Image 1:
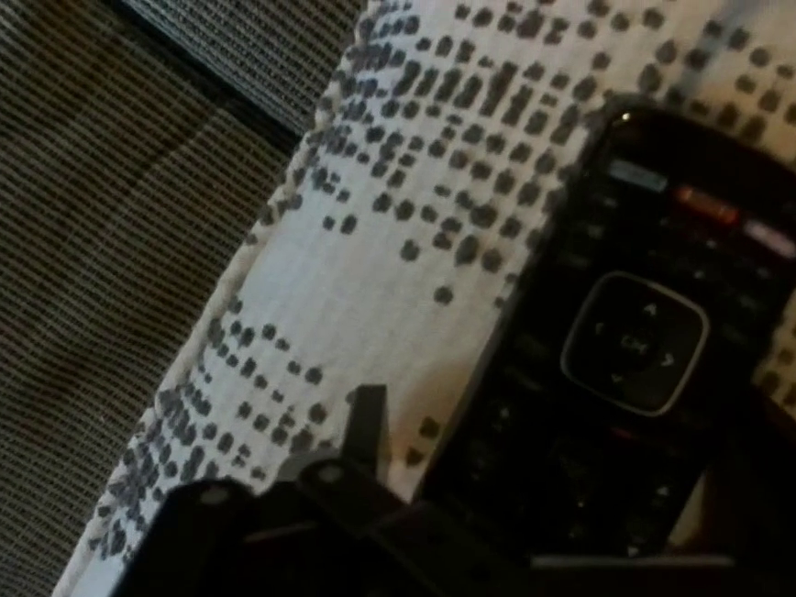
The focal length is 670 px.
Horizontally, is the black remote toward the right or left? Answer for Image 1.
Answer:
right
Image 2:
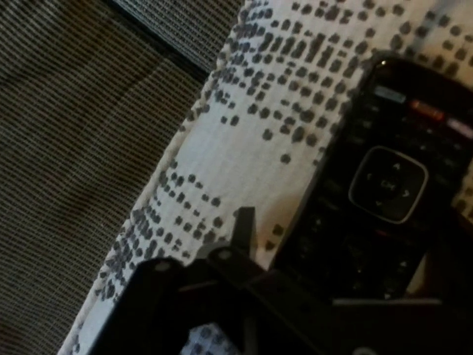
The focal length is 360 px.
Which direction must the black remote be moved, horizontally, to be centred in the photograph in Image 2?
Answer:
left
